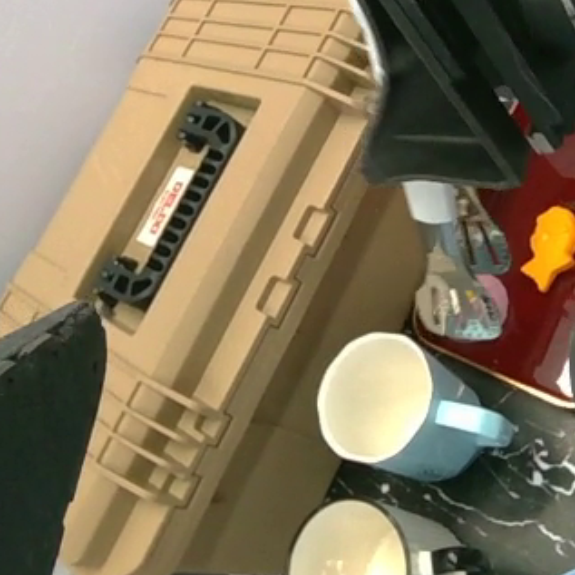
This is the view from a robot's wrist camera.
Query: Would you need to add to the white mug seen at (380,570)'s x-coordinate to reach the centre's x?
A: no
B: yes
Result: A: no
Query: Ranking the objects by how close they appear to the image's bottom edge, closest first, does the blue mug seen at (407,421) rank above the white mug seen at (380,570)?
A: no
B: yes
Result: A: no
